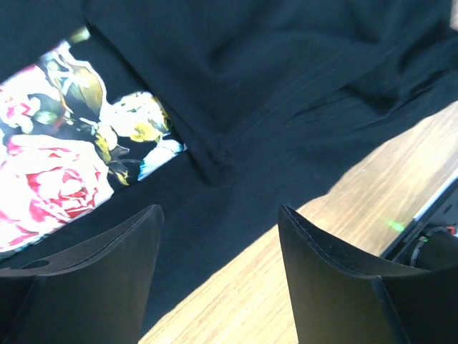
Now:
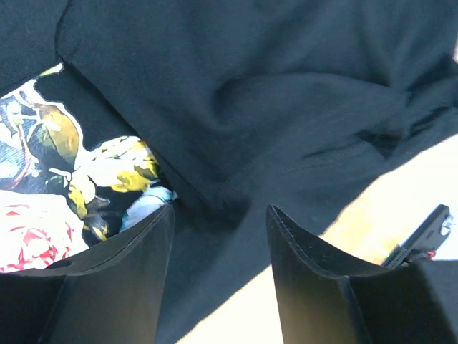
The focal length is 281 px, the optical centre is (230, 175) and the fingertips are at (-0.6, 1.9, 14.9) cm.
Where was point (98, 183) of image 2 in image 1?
[119, 133]
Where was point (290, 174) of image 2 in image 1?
[287, 129]
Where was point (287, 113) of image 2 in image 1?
[279, 68]
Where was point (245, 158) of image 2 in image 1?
[243, 111]
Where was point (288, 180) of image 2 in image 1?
[286, 135]
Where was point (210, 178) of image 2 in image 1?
[213, 129]
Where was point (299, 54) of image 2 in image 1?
[288, 13]
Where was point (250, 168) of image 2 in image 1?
[248, 121]
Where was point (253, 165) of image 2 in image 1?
[251, 119]
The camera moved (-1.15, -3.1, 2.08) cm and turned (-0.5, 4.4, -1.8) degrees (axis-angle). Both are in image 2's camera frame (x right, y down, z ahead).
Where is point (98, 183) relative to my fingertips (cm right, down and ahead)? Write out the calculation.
In image 1: (119, 133)
Lens distortion: small
Corrected for the turn = (119, 133) rotated by (0.5, -4.4, 1.8) degrees = (95, 125)
Parallax in y = 125 - 183 = -58 px
Pixels from centre = 125 - 175 = -50 px
Depth = (focal length × move down - pixels from centre × move ahead) / parallax = (281 × (-3.1) - (-50) × 2.08) / (-58) = (-871.1 - (-104)) / (-58) = -767.1 / (-58) = 13.2 cm
Right of the camera = (x - centre x) × depth / focal length = (98 - 230) × 13.2 / 281 = -6.2 cm
Down from the camera = (y - centre y) × depth / focal length = (183 - 175) × 13.2 / 281 = 0.4 cm
Offset = (right, down, depth) - fingertips = (-6.2, 0.4, 13.2) - (-0.6, 1.9, 14.9) = (-5.6, -1.5, -1.7) cm
Between the fingers? no
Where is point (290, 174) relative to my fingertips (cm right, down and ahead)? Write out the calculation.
In image 1: (287, 129)
Lens distortion: small
Corrected for the turn = (287, 129) rotated by (0.5, -4.4, 1.8) degrees = (266, 129)
Parallax in y = 129 - 174 = -45 px
Pixels from centre = 129 - 175 = -46 px
Depth = (focal length × move down - pixels from centre × move ahead) / parallax = (281 × (-3.1) - (-46) × 2.08) / (-45) = (-871.1 - (-95.68)) / (-45) = -775.42 / (-45) = 17.2 cm
Right of the camera = (x - centre x) × depth / focal length = (290 - 230) × 17.2 / 281 = 3.7 cm
Down from the camera = (y - centre y) × depth / focal length = (174 - 175) × 17.2 / 281 = -0.1 cm
Offset = (right, down, depth) - fingertips = (3.7, -0.1, 17.2) - (-0.6, 1.9, 14.9) = (4.3, -2.0, 2.3) cm
Between the fingers? no
